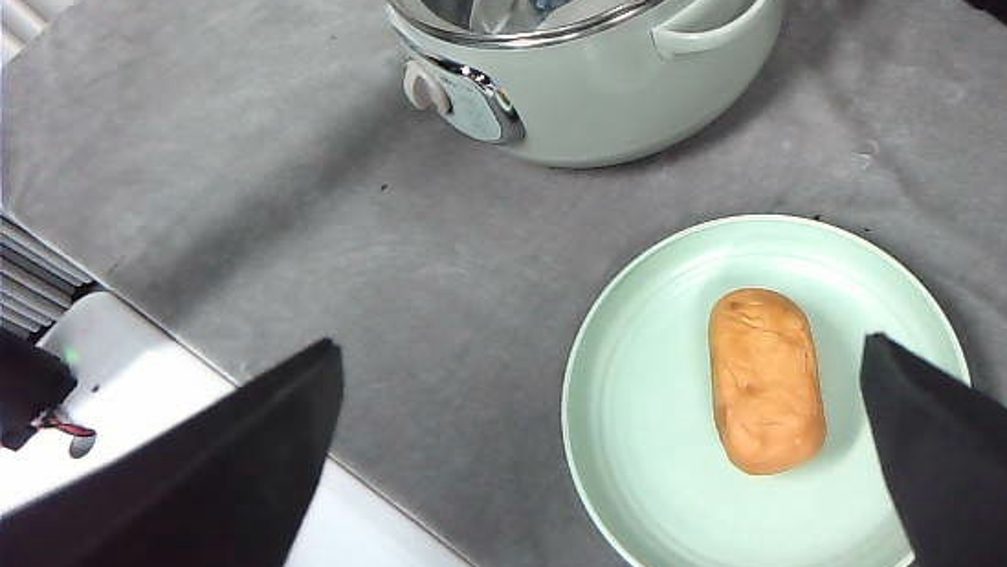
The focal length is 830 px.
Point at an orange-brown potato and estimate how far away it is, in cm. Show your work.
Location: (763, 378)
Edges: (752, 286), (776, 472)
Apparent size = √((776 - 752)² + (472 - 286)²) = 188 px
Actual size ≈ 9.0 cm
Distance from the camera = focal length · actual size / apparent size = 830 · 9.0 / 188 = 39.7 cm
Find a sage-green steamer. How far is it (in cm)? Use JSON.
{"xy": [606, 94], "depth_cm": 45.5}
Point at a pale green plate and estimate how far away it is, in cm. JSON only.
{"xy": [644, 463], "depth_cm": 42.3}
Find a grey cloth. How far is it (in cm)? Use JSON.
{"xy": [276, 147], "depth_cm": 63.4}
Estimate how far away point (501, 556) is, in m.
0.422
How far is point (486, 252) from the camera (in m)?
0.528
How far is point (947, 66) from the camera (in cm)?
51.5
